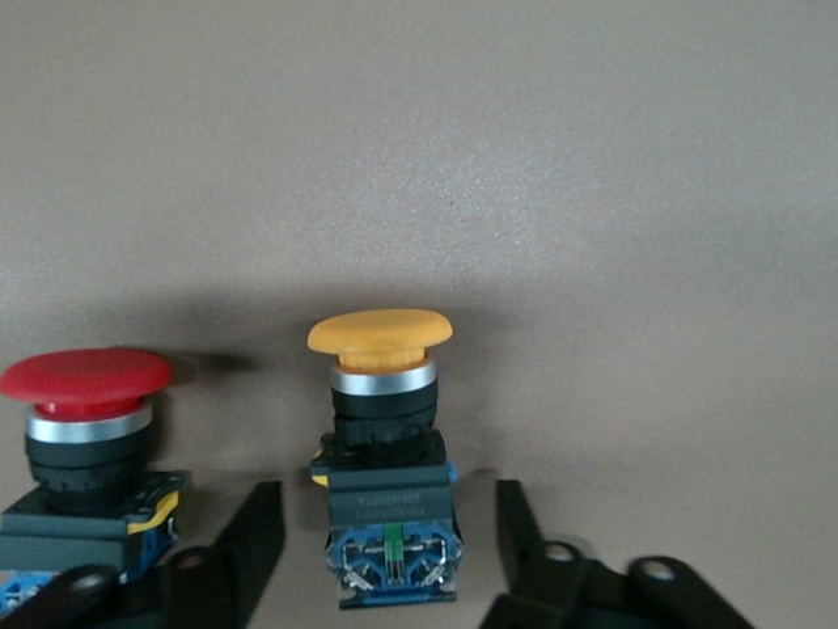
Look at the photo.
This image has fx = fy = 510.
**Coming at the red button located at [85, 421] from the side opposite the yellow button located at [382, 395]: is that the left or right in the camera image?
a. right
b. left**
b

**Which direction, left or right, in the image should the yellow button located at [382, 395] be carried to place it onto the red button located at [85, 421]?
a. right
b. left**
b

